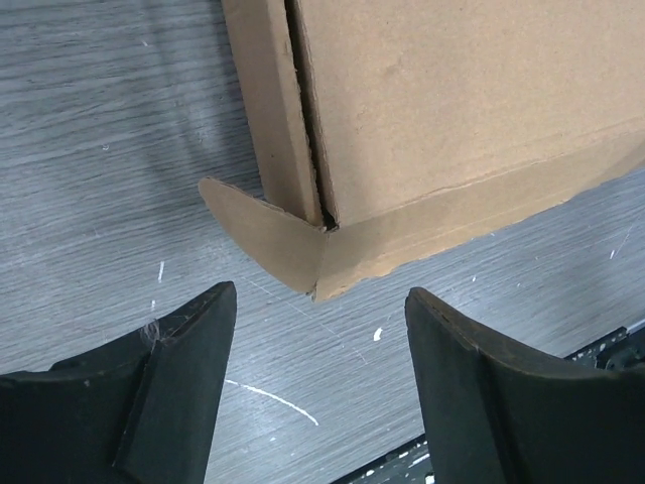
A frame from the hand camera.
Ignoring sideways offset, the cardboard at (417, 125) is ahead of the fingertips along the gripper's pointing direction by 3.1 cm.
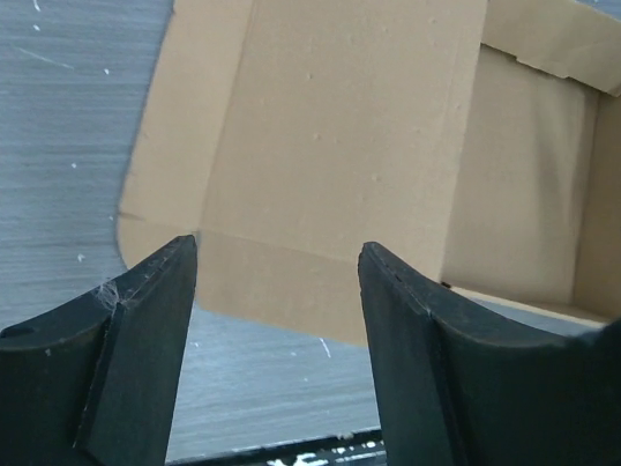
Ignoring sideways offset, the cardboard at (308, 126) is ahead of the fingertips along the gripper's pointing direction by 18.3 cm.
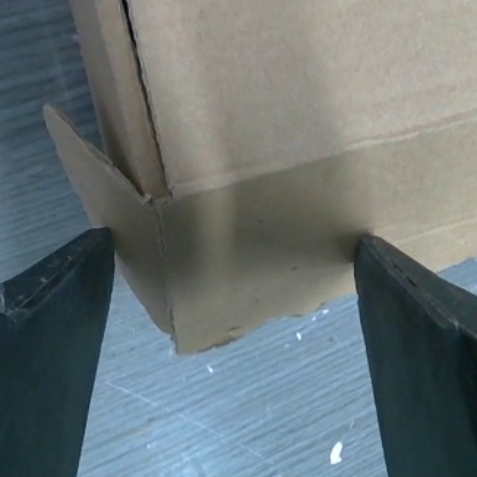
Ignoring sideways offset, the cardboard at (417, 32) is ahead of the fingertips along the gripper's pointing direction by 2.2 cm.
